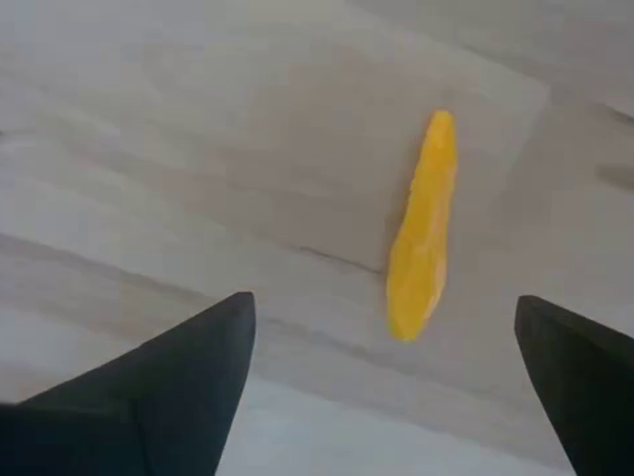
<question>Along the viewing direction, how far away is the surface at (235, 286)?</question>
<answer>About 0.141 meters from the camera.</answer>
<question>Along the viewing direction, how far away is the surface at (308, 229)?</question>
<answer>About 0.132 meters from the camera.</answer>
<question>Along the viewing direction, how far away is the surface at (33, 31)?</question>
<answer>About 0.120 meters from the camera.</answer>
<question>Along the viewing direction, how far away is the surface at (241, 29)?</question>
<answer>About 0.116 meters from the camera.</answer>
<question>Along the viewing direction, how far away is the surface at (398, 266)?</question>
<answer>About 0.125 meters from the camera.</answer>
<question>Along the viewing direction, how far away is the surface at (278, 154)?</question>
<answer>About 0.126 meters from the camera.</answer>
